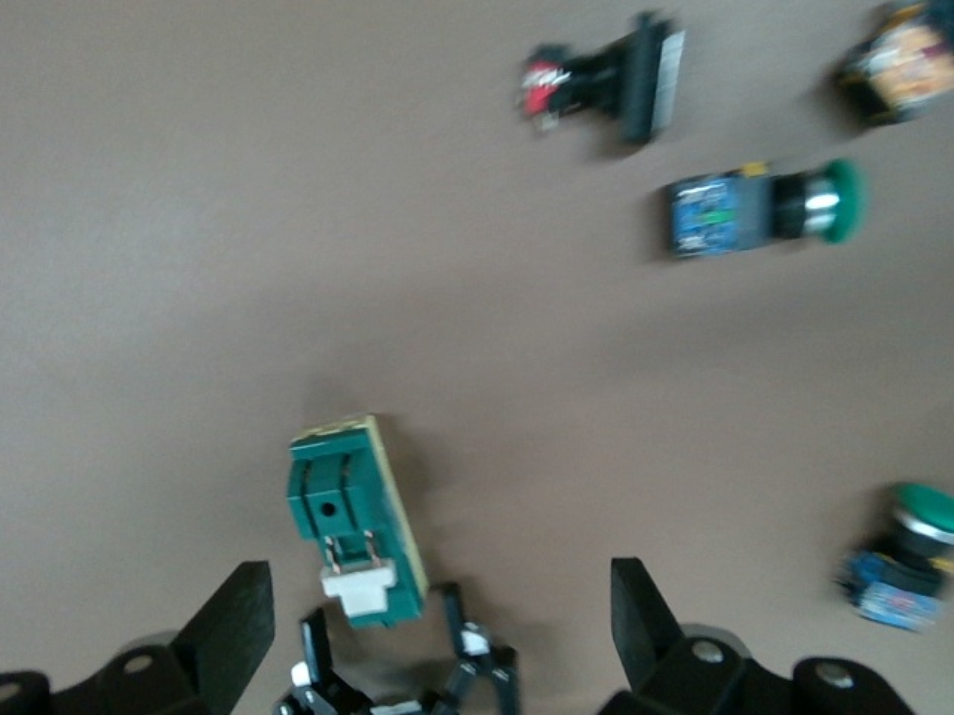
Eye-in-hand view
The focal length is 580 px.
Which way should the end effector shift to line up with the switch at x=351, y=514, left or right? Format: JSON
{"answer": "left"}
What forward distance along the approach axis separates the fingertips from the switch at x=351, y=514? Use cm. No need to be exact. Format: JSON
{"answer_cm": 13}
